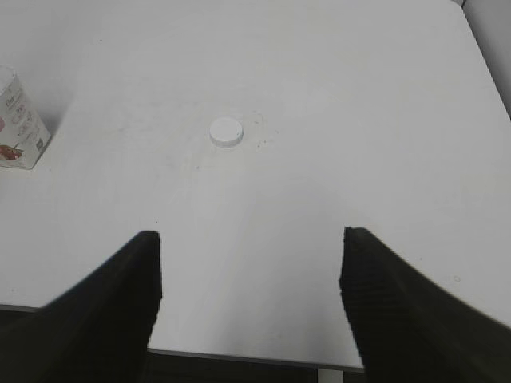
**Estimate how far the bottle @ (17, 124) lies from the cap @ (226, 131) in the physical scene.**
My estimate is 21.1 centimeters.

**How much is the width of the cap @ (226, 131)?**
3.9 centimeters or so.

**Which has the larger depth value, the cap @ (226, 131) or the bottle @ (17, 124)?**
The cap.

